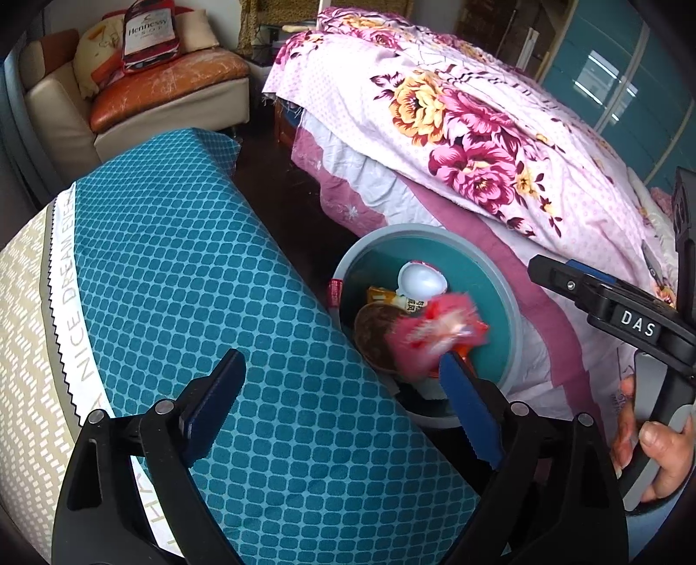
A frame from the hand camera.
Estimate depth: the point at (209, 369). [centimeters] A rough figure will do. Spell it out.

fifteen centimetres

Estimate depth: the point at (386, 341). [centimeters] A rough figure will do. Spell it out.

thirty-one centimetres

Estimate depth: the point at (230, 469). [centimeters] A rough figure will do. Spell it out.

twelve centimetres

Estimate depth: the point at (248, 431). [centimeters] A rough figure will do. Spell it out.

fourteen centimetres

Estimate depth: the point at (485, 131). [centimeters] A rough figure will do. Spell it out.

twenty-seven centimetres

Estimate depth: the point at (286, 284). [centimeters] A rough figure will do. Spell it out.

nineteen centimetres

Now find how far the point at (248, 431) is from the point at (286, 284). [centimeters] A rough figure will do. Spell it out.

ten centimetres

